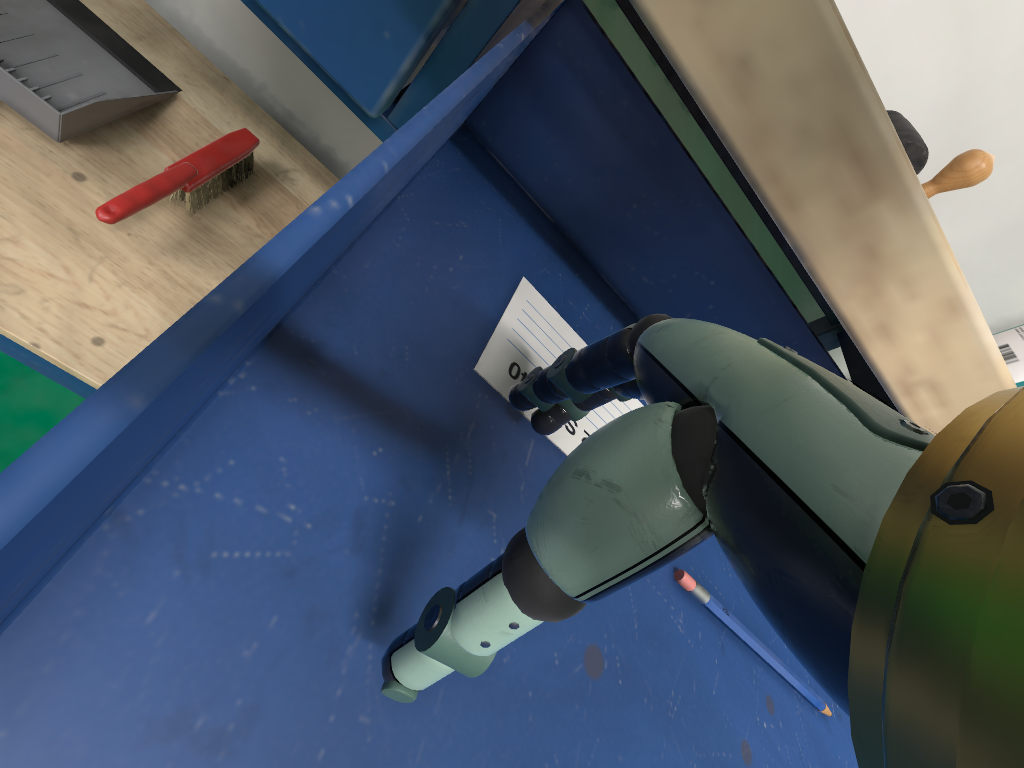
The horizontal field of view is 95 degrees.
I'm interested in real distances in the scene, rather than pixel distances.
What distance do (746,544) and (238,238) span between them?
0.804 metres

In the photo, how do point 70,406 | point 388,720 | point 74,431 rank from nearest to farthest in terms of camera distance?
1. point 74,431
2. point 388,720
3. point 70,406

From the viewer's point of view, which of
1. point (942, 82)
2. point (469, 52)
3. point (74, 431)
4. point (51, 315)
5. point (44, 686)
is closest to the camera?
point (74, 431)

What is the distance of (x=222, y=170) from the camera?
65.8 cm

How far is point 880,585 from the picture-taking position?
0.043m

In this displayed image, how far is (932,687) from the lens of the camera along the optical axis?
0.035 meters

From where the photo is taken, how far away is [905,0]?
577 mm

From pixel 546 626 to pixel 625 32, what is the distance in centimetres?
78.0

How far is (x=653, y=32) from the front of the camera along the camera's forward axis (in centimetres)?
13.5

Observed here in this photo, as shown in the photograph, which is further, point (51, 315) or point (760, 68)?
point (51, 315)

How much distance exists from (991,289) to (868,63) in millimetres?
455

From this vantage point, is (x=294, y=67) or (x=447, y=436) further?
(x=294, y=67)

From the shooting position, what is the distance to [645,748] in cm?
18.9

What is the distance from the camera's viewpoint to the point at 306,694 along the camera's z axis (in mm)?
118

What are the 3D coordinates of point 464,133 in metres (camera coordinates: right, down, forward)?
(-0.027, -0.143, 0.269)

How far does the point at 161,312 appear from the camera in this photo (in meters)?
0.588

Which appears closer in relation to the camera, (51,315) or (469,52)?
(469,52)

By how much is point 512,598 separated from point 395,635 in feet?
0.220

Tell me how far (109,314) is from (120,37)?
455 millimetres

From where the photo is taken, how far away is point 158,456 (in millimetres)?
115

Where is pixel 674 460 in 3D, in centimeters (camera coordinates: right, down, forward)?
(2.6, 1.2, 7.5)

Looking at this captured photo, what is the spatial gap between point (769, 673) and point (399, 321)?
0.291 metres

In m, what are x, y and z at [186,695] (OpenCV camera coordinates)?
(-0.071, 0.068, 0.103)
